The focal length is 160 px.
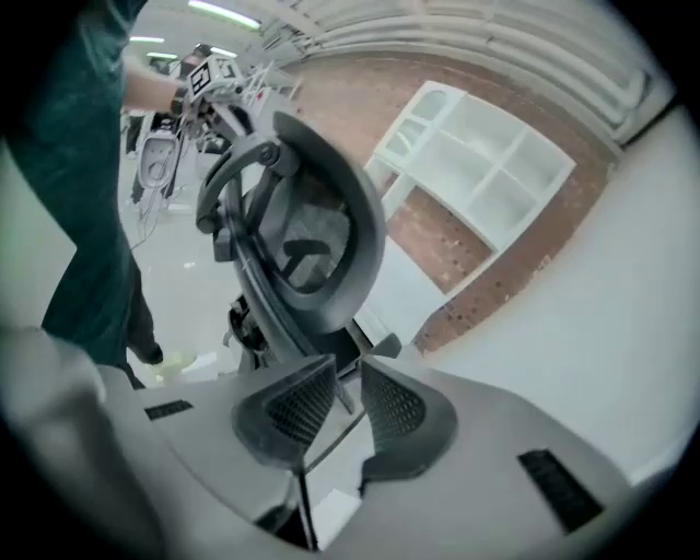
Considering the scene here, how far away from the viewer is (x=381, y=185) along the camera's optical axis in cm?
126.3

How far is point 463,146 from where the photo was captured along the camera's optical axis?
0.663 metres

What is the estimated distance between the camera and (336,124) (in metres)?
1.493

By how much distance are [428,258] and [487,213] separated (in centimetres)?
50.6

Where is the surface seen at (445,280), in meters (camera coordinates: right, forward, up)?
(0.685, 1.101, -0.035)

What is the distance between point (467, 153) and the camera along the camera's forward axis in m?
0.695

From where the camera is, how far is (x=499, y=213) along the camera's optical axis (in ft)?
2.473

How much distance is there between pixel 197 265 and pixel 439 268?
6.181ft

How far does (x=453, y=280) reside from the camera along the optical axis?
3.501 feet

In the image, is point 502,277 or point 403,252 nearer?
point 502,277

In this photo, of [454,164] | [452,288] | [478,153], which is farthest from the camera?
[452,288]

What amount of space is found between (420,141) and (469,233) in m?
0.663

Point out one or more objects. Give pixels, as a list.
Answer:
- backrest (329,220)

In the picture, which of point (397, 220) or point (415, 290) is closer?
point (415, 290)

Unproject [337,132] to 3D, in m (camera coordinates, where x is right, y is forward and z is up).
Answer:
(-0.155, 1.507, 1.604)

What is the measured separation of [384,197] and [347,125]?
123.2cm

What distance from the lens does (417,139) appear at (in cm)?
79.4

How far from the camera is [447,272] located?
3.559 ft
